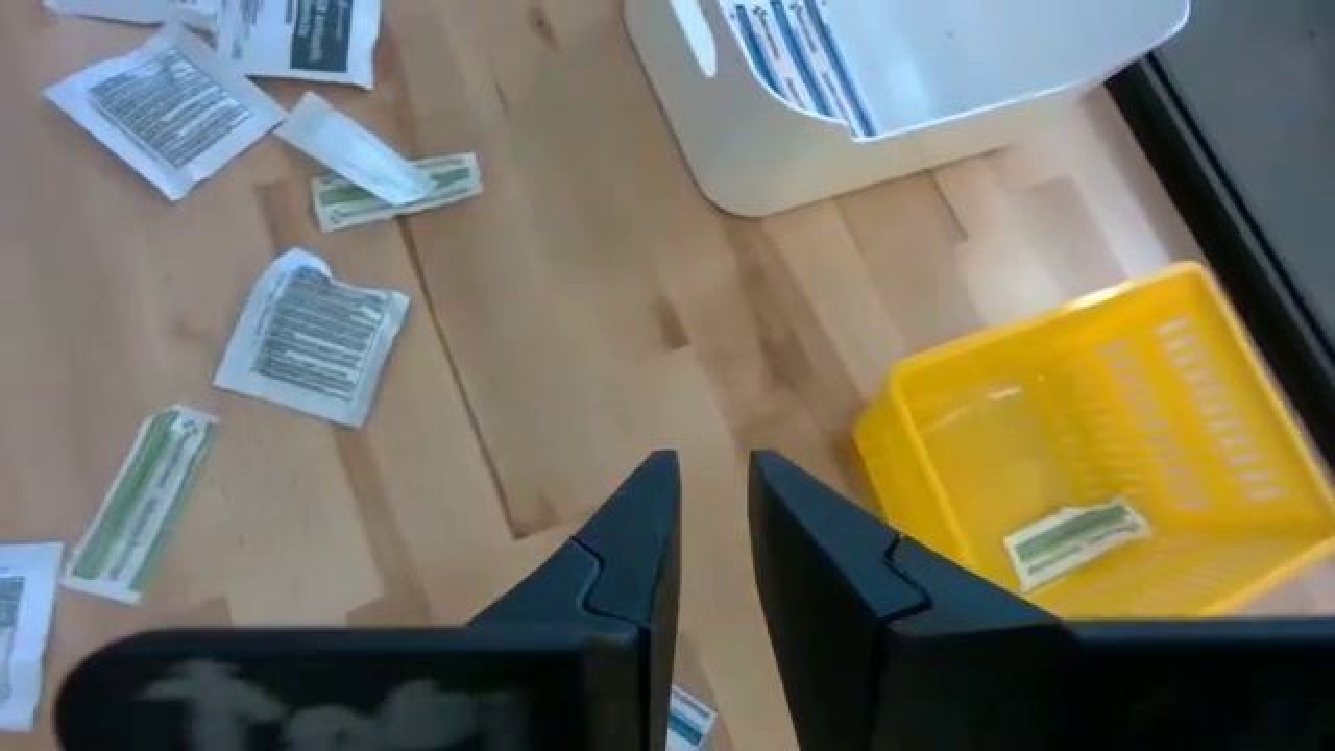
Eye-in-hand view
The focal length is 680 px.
[request] Sorting the image centre and the yellow bin at (1064, 441) by x descending, which comes first, the object or the centre?
[reply] The object.
[request] Is the yellow bin at (1064, 441)'s pixel x-coordinate greater than half the image width?
[reply] Yes.
[request] For a narrow frame that holds only half the photo, right or left, which half should go in so the green strip is excluded?
[reply] Left.
[request] Would a gripper starting at the left edge of the image have more or less risk of hitting the green strip than one at the right edge?
[reply] Less.
